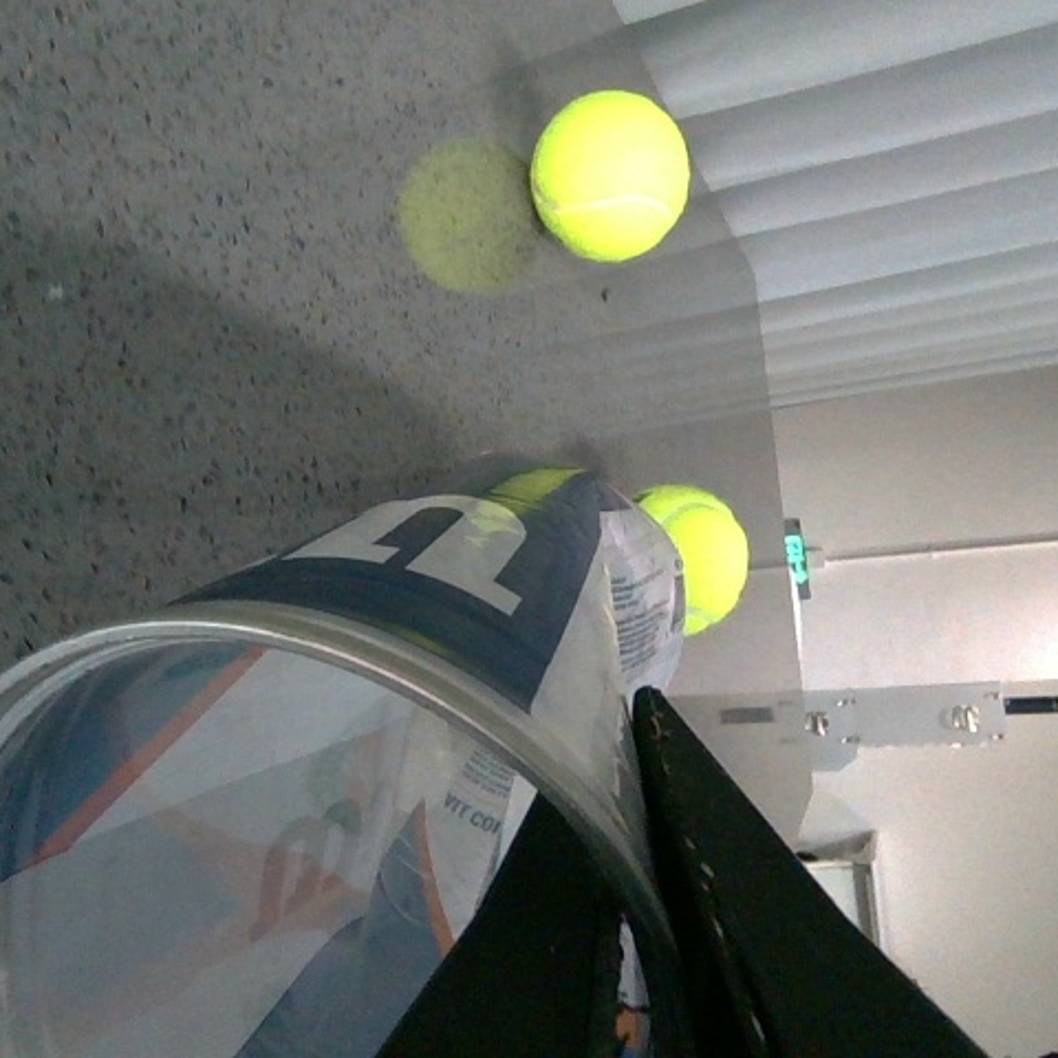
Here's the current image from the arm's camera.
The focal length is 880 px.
depth of the can
Answer in meters. Just the number.
0.08
From this vantage point, how far off is the yellow ball at (611, 155) (meters)? Just the number.
0.35
Width of the yellow ball at (611, 155) greater than 0.1 metres? Return a boolean.
False
